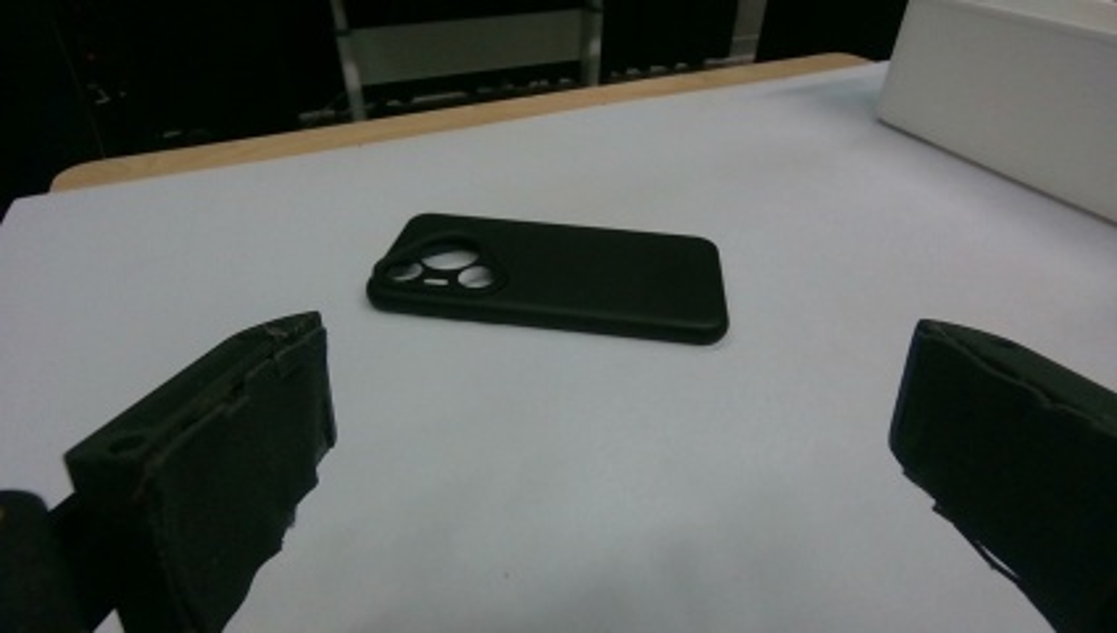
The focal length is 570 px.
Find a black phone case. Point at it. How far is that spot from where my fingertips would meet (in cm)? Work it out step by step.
Where the fingertips would meet: pixel (607, 355), depth ≈ 11.4 cm
Black phone case: pixel (615, 283), depth ≈ 26.5 cm
Ahead = object depth - fingertip depth = 26.5 - 11.4 = 15.1 cm
Right of the fingertips ≈ 1.6 cm
Down from the fingertips ≈ -2.3 cm
Distance = √(ahead² + right² + down²) = √(15.1² + 1.6² + (-2.3)²) = 15.4 cm
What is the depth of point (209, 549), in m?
0.063
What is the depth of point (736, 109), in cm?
47.4
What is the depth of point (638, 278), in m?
0.270
